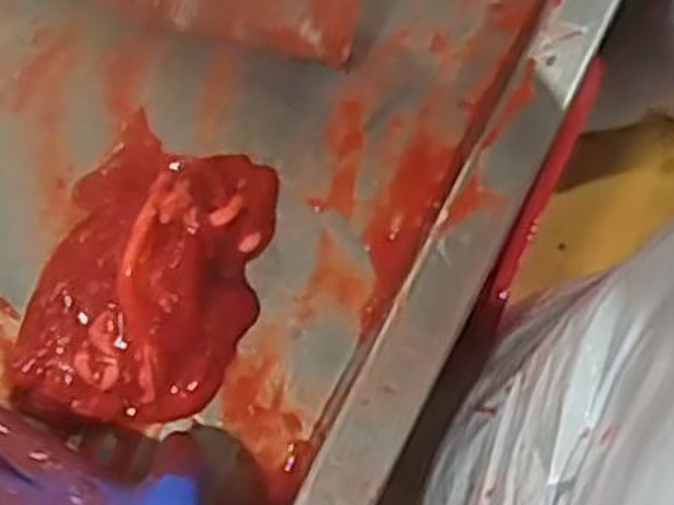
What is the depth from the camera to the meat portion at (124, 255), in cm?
53.4
